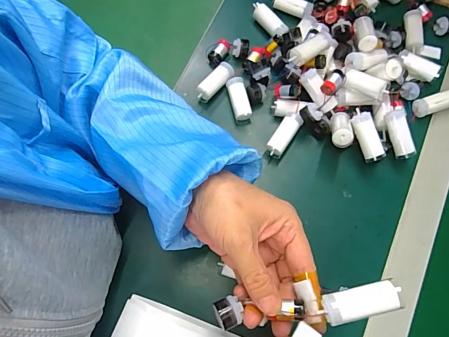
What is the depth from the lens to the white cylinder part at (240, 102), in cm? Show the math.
Opposite edges: (233, 77), (245, 122)
Actual size across the view ≈ 5.5 cm
Size in pixels = √((245 − 233)² + (122 − 77)²) = 47 px
Focal length ≈ 350 px
Distance from the camera = focal length × actual size / size in pixels = 350 × 5.5 / 47 = 41.0 cm
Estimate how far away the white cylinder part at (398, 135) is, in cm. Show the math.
Opposite edges: (392, 107), (406, 158)
Actual size across the view ≈ 5.9 cm
Size in pixels = √((406 − 392)² + (158 − 107)²) = 53 px
Distance from the camera = focal length × actual size / size in pixels = 350 × 5.9 / 53 = 39.0 cm
